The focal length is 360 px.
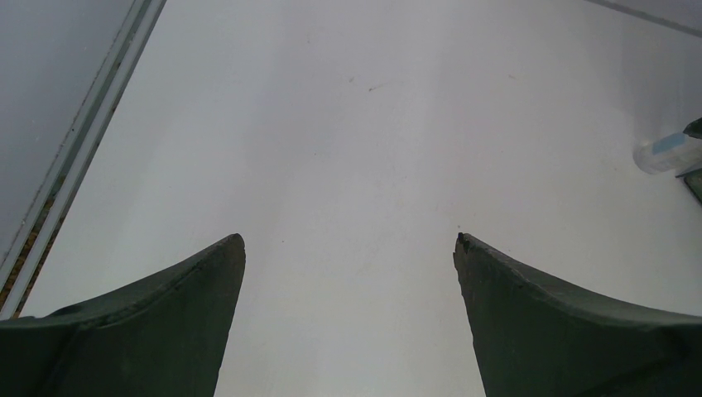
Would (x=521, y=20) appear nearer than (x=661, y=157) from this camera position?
No

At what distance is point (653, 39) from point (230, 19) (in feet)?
2.030

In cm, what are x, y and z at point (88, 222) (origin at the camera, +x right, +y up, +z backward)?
(-26.3, -2.2, -35.0)

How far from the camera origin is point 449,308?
1.257ft

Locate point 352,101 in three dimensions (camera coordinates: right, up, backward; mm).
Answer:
(0, 119, -430)

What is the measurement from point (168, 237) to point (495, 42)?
18.88 inches

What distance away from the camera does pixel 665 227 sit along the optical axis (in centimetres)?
45.3

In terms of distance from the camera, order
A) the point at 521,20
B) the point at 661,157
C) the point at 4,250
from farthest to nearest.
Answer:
the point at 521,20
the point at 661,157
the point at 4,250

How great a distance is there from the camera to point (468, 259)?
131 millimetres

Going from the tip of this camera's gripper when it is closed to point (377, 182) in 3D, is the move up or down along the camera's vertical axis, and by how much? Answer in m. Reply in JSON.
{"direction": "up", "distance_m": 0.038}

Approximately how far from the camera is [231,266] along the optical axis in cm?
13.3

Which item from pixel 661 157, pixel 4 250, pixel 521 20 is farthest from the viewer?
pixel 521 20

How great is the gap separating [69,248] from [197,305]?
330 millimetres

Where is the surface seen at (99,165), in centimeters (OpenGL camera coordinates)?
(-26.2, 3.5, -36.6)

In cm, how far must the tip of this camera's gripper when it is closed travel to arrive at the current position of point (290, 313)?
23.7

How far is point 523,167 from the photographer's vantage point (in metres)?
0.443

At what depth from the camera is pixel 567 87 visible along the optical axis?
488 mm

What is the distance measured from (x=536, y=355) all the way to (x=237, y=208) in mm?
337

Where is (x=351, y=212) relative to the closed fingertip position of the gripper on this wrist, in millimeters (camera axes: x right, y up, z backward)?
(0, 4, -245)

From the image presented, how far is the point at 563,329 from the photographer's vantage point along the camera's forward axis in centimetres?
7.3

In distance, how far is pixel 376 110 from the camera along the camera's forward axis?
0.432 metres

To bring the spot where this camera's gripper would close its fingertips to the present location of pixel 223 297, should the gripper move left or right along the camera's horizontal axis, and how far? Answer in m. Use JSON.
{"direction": "left", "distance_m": 0.044}

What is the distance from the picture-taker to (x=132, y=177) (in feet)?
1.207

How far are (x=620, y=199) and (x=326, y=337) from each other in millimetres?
407

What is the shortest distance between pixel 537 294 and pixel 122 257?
0.378 m

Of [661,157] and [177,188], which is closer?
[177,188]
